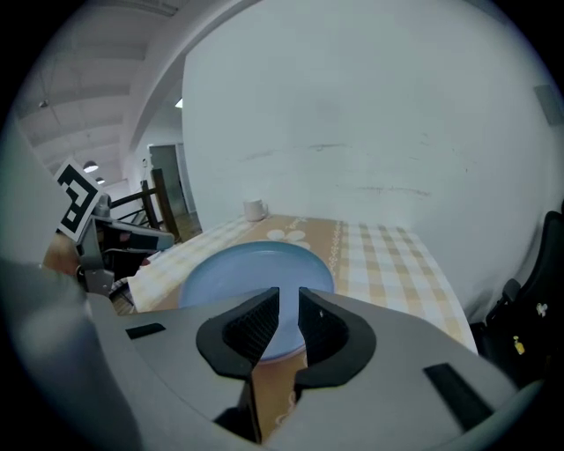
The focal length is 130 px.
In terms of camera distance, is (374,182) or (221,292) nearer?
(221,292)

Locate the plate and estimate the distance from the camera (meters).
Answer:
(250,273), 0.245 meters

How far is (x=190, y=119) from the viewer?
2.191 ft

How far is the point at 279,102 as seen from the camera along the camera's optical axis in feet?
1.43

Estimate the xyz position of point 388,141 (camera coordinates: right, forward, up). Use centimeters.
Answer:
(34.2, 34.4, 27.9)

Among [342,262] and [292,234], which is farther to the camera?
[292,234]

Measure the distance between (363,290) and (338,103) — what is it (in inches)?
22.53

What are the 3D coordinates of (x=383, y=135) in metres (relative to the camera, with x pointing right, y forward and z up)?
(0.327, 0.343, 0.300)

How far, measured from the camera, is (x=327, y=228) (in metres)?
0.46

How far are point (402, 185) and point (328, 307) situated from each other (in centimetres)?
52.0

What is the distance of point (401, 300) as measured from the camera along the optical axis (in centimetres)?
17.4

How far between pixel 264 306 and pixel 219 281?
187 millimetres

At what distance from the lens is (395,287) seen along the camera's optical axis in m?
0.20

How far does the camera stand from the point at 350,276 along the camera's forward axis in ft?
0.83

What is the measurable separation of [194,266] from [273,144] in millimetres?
541

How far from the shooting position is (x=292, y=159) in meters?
0.52

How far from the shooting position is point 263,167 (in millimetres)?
585

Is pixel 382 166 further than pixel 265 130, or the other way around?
pixel 265 130
